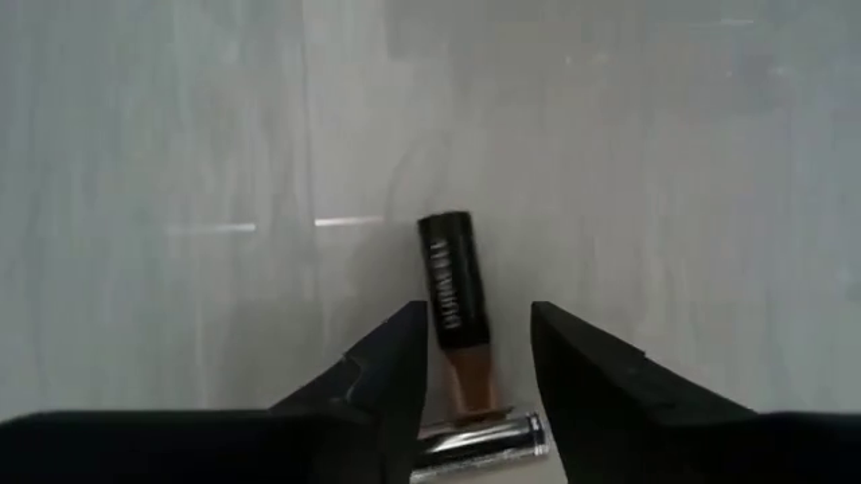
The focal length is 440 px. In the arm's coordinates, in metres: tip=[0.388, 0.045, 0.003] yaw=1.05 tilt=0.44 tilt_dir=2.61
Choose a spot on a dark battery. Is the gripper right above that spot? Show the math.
Dark battery: pixel (455, 274)
Where the gripper would land: (476, 319)
Error right in the picture ≈ -0.006 m
Error up in the picture ≈ 0.010 m
Picture right, in the arm's axes = (cos(yaw), sin(yaw)) = (cos(1.05), sin(1.05)) = (0.498, 0.867)
Picture up, in the arm's axes = (-sin(yaw), cos(yaw)) = (-0.867, 0.498)
Move = error right * picture right + error up * picture up = -0.006 * (0.498, 0.867) + 0.010 * (-0.867, 0.498) = (-0.012, 0.000) m
Target = tip + move = (0.388, 0.045) + (-0.012, 0.000) = (0.376, 0.045) m
Length of the move = sqrt((-0.012)^2 + 0.000^2) = 0.012 m
Lined up (within 0.02 m)? 0.012 < 0.02, so yes
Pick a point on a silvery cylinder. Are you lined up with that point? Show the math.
Silvery cylinder: pixel (480, 437)
Where the gripper would land: (476, 319)
Error right in the picture ≈ 0.000 m
Error up in the picture ≈ -0.029 m
Picture right, in the arm's axes = (cos(yaw), sin(yaw)) = (cos(1.05), sin(1.05)) = (0.498, 0.867)
Picture up, in the arm's axes = (-sin(yaw), cos(yaw)) = (-0.867, 0.498)
Move = error right * picture right + error up * picture up = 0.000 * (0.498, 0.867) + (-0.029) * (-0.867, 0.498) = (0.025, -0.014) m
Target = tip + move = (0.388, 0.045) + (0.025, -0.014) = (0.413, 0.031) m
Length of the move = sqrt(0.025^2 + (-0.014)^2) = 0.029 m
Lined up (within 0.02 m)? 0.029 >= 0.02, so no
